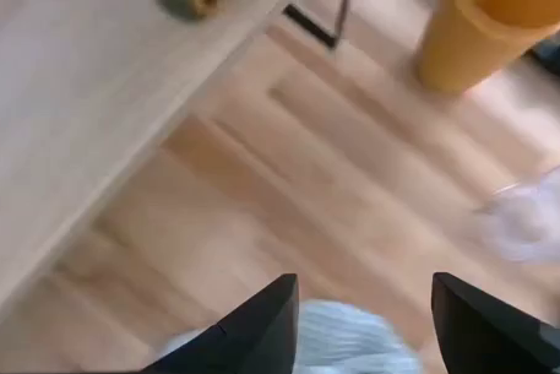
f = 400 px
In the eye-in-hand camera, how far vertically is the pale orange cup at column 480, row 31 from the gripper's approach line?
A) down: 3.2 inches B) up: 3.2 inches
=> B) up: 3.2 inches
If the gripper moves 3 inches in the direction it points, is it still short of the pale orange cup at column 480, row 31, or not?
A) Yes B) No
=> A) Yes
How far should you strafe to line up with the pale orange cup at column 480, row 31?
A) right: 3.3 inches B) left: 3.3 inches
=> A) right: 3.3 inches
